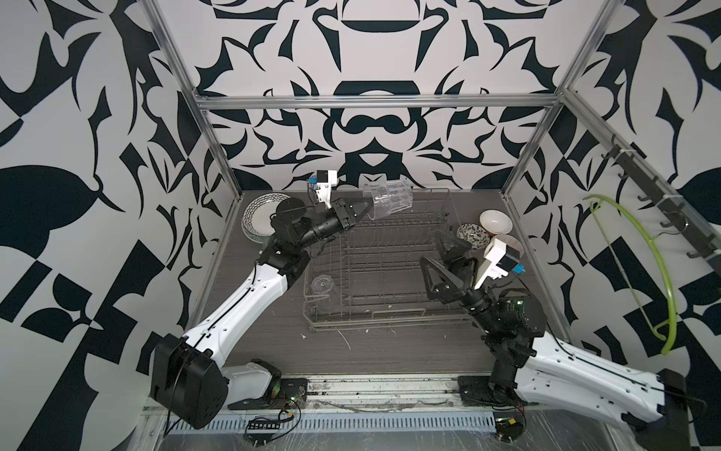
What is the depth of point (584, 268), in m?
0.854
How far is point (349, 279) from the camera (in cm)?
92.7
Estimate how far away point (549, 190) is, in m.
1.006
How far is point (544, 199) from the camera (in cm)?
103.7
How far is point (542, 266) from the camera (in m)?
1.059
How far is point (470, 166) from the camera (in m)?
1.194
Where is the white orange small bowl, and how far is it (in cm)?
(492, 220), 109.0 cm
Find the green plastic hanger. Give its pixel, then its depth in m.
(602, 197), 0.761 m
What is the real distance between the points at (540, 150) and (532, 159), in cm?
5.1
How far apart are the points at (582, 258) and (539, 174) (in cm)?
35.2
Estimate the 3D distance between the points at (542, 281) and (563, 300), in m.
0.092
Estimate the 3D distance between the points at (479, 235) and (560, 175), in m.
0.327
